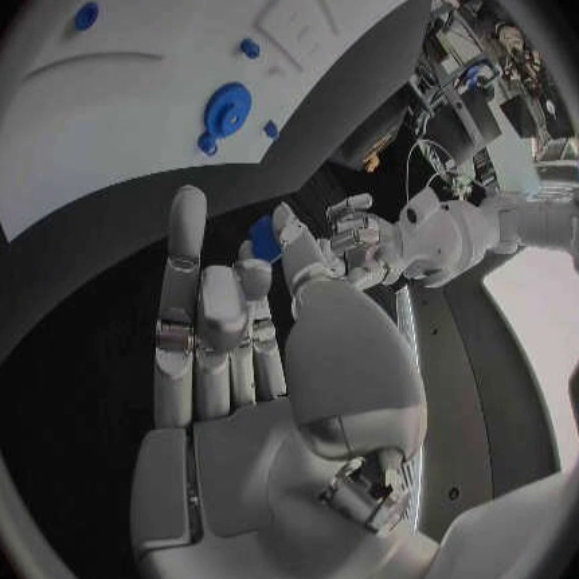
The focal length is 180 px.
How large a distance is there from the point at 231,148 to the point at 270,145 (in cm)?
11.3

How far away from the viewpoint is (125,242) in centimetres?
20.5

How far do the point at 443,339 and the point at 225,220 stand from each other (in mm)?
2500

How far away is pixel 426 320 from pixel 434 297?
1.067 ft

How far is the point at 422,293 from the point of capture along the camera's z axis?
238.3 centimetres

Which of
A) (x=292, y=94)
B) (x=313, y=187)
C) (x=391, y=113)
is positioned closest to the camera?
(x=292, y=94)

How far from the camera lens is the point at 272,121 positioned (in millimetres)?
243

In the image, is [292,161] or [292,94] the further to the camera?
[292,161]

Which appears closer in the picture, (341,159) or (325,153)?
(325,153)

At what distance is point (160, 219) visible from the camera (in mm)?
244

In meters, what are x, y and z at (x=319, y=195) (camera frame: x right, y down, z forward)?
(0.308, -0.782, 1.783)

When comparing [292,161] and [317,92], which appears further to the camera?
[292,161]

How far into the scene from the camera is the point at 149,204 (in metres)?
0.199

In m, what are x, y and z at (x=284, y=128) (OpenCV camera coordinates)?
(-0.009, -0.247, 0.297)

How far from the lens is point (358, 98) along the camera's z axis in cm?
35.2

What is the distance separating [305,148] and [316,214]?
118.1 cm

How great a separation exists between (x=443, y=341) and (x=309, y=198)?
81.29 inches

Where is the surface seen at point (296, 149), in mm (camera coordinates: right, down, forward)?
(18, -286, 414)

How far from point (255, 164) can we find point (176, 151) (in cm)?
20.6

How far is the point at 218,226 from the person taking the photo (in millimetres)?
784

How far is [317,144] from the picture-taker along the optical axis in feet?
1.552

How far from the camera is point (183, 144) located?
0.540 ft

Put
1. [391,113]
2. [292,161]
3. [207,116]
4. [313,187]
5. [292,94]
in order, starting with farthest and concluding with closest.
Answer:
[313,187] > [391,113] > [292,161] > [292,94] > [207,116]
